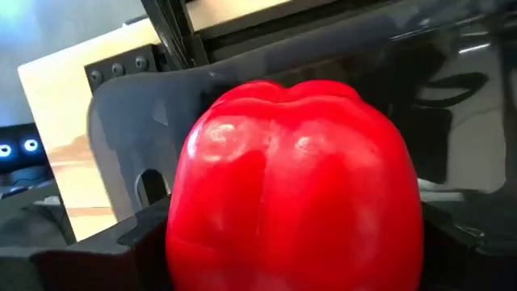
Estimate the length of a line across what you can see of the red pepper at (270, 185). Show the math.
True size ≈ 6.4 cm
Edge pixels: (174, 185), (417, 185)
Size in pixels = 417 - 174 = 243 px
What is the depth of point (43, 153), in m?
1.51
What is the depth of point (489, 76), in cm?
11.6
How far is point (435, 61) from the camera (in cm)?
12.1
